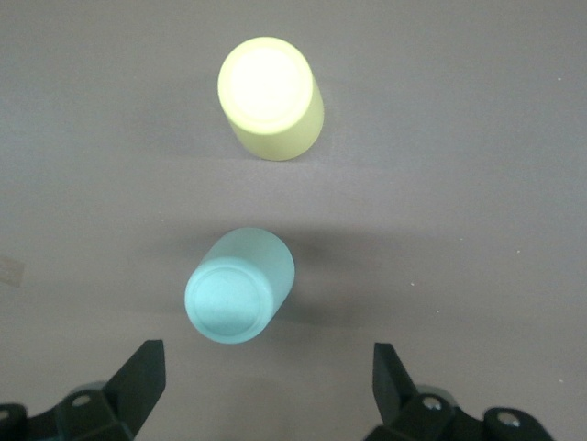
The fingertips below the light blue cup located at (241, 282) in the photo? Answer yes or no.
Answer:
yes
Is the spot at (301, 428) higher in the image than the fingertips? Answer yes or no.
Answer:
no
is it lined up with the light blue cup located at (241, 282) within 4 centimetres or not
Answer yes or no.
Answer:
yes
